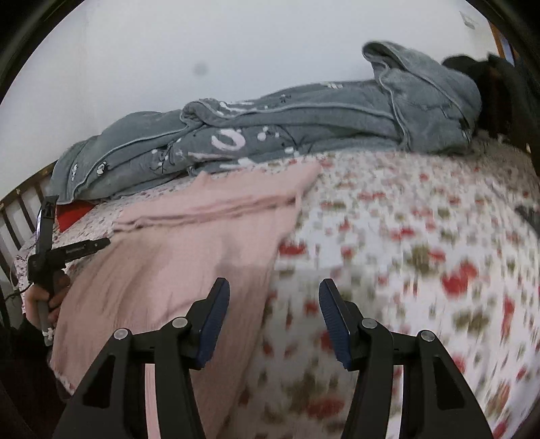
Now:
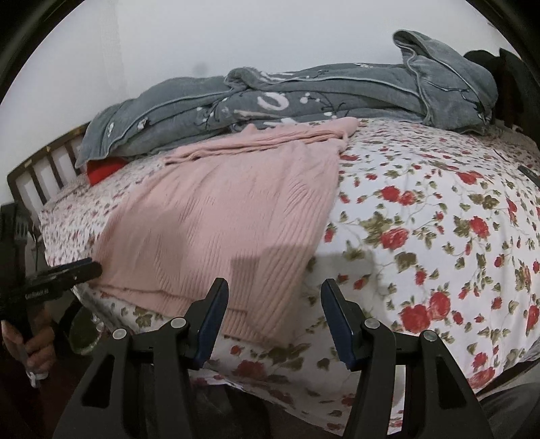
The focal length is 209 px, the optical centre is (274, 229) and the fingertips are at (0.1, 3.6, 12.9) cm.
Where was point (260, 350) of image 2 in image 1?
out of view
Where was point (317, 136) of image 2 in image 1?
[262, 202]
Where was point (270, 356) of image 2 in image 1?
out of view
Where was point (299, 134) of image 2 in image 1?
[241, 201]
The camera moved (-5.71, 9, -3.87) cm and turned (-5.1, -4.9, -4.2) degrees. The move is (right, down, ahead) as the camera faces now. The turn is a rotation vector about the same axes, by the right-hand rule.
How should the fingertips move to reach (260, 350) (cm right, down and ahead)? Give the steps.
Match in image 1: out of view, so can't triangulate
Estimated depth ≈ 11.5 cm
Right of the camera ≈ -0.9 cm
Down from the camera ≈ 7.6 cm
From the fingertips = (right, down, depth) − fingertips = (-0.9, 7.6, 11.5) − (0.1, 3.6, 12.9) = (-1.0, 4.0, -1.4) cm
Between the fingers? no
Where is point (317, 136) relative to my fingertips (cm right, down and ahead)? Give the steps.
Match in image 1: (262, 202)
Lens distortion: too large to triangulate
Estimated depth ≈ 30.4 cm
Right of the camera ≈ 6.9 cm
Down from the camera ≈ -14.9 cm
From the fingertips = (right, down, depth) − fingertips = (6.9, -14.9, 30.4) − (0.1, 3.6, 12.9) = (6.8, -18.5, 17.5) cm
Between the fingers? no
